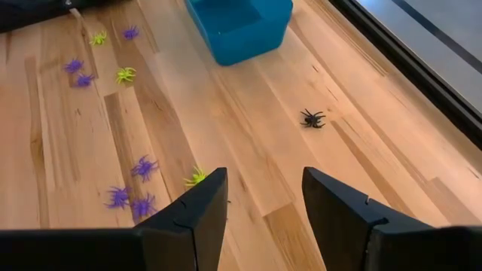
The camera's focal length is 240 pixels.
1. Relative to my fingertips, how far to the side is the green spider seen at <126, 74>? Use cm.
19.6 cm left
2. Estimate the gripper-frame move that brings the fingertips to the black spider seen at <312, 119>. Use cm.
7.6 cm right, 3.8 cm down, 21.5 cm forward
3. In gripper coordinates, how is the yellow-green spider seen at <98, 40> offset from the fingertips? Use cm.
26.2 cm left, 6.3 cm up, 34.3 cm forward
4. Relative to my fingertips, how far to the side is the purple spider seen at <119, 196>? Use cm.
16.1 cm left
